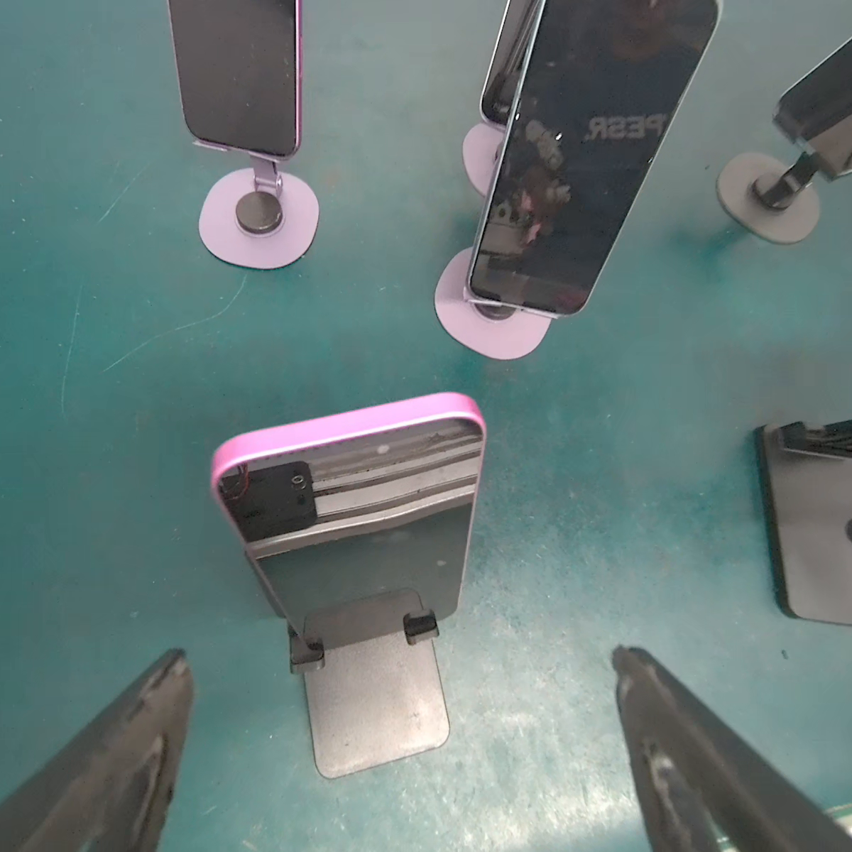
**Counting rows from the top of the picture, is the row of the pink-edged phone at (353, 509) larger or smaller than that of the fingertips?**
smaller

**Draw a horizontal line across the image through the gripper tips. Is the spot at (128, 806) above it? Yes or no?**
no

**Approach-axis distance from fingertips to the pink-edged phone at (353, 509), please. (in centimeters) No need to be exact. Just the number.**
5

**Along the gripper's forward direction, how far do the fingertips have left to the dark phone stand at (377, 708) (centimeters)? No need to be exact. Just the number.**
9

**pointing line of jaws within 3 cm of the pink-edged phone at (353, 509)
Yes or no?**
yes

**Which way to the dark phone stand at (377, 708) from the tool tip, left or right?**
left

